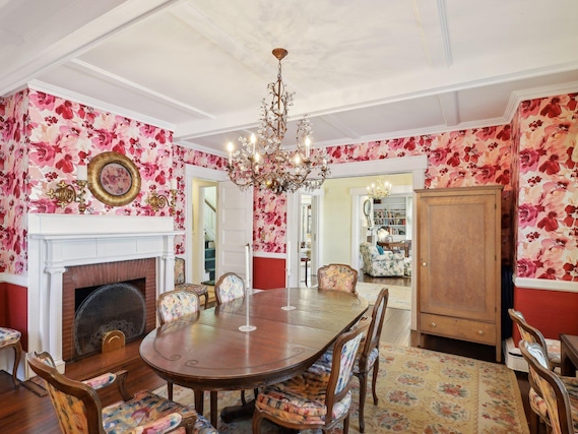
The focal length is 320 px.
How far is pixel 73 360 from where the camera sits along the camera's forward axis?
10.2 ft

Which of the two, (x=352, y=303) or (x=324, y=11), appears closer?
(x=324, y=11)

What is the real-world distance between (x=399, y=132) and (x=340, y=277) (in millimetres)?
2117

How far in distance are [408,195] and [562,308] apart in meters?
6.90

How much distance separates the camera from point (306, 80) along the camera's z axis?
2810 millimetres

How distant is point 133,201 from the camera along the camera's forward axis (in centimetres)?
365

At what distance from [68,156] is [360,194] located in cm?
640

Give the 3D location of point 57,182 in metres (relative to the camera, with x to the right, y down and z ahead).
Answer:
(-2.13, -0.32, 2.99)

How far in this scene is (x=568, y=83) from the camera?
2.66m

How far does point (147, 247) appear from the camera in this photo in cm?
369

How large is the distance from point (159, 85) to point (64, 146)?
3.57ft

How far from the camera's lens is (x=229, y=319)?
7.48 ft

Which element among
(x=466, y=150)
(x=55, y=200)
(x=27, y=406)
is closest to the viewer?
(x=27, y=406)

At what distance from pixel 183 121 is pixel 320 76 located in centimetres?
200

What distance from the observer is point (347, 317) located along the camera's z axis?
2348 millimetres

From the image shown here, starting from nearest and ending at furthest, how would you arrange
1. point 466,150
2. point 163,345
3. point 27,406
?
1. point 163,345
2. point 27,406
3. point 466,150

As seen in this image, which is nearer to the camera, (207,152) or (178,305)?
(178,305)

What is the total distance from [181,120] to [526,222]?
3850 mm

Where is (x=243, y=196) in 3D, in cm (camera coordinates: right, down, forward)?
(-74, -33, 521)

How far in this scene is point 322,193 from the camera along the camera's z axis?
7775 mm

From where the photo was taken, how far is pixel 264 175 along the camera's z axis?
8.22 feet

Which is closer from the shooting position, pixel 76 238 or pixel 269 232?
pixel 76 238

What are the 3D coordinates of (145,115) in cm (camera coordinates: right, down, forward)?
(-165, -117, 373)
